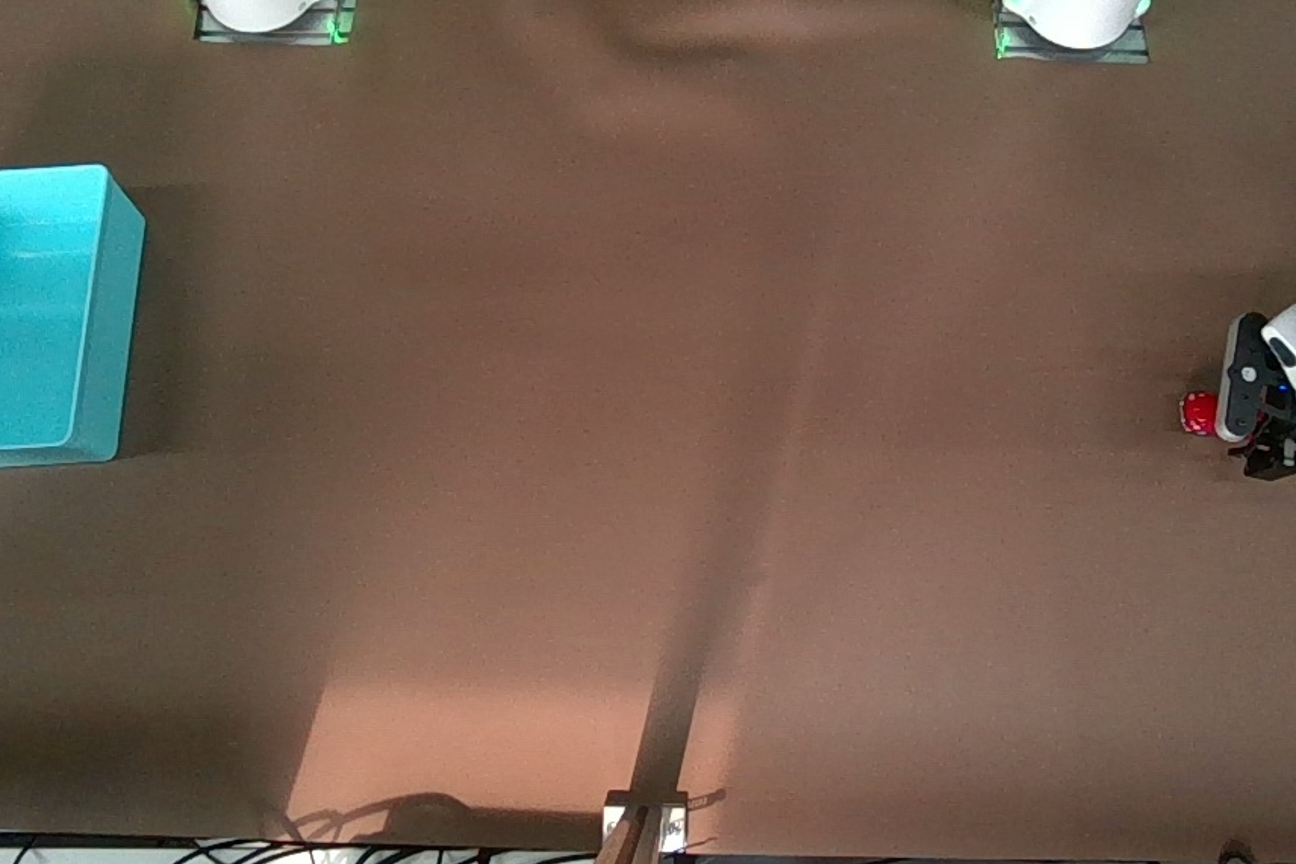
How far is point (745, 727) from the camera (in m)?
0.992
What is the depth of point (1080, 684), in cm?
100.2
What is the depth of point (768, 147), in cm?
119.9
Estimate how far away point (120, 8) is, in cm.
126.7
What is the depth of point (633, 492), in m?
1.070
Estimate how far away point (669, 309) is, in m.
1.134
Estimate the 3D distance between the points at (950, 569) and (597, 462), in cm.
39.1
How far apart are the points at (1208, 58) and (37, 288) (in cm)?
144.2
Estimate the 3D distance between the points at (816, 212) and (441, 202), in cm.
44.8
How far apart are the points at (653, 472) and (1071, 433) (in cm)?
46.1
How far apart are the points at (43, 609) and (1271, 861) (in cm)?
125.4
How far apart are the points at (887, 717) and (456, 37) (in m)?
0.956
